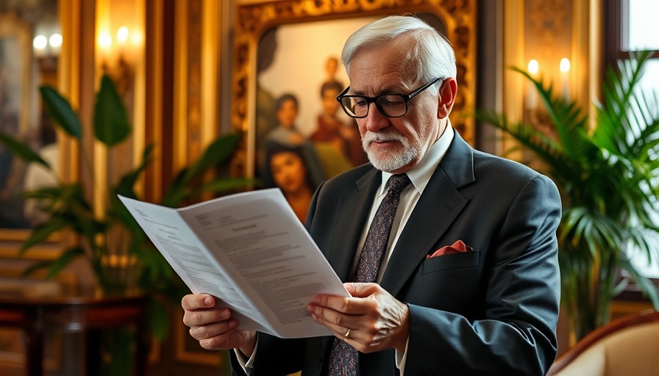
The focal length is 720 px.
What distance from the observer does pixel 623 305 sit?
4156 millimetres

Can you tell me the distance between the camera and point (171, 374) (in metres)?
5.53

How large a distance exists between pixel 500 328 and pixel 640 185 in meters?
2.53

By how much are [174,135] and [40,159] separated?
3.27 feet

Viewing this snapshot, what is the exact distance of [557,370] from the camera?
271 cm

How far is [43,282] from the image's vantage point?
5.70 metres

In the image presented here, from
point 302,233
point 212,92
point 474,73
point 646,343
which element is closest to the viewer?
point 302,233

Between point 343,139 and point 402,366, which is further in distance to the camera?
point 343,139

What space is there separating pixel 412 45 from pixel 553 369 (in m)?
1.50

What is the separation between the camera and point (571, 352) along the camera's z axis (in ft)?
9.06

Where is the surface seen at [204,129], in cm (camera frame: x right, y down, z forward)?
(-93, -43, 533)

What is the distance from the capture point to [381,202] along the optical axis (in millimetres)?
2016

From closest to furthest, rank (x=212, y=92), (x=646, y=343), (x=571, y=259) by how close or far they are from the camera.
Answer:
(x=646, y=343) → (x=571, y=259) → (x=212, y=92)

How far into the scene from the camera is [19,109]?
582cm

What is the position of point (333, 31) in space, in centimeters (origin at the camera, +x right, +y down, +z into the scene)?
(3, -106, 485)

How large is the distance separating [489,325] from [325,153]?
3.34 m

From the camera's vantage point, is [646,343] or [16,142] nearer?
[646,343]

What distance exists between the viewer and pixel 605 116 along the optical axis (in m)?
3.54

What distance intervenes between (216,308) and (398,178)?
615mm

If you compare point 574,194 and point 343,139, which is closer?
point 574,194

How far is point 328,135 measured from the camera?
16.0ft

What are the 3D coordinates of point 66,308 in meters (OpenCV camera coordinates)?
(-1.59, 0.73, 4.34)

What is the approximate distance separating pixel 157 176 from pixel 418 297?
3941 mm
